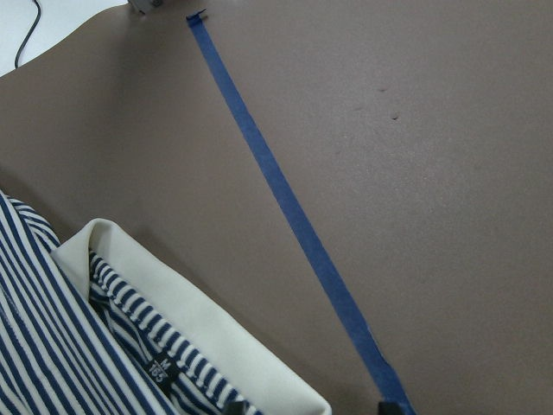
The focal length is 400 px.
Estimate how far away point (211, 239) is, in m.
0.218
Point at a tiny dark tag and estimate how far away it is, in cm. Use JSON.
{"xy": [162, 369], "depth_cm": 18.1}
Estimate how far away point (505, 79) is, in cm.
21.6
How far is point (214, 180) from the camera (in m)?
0.235
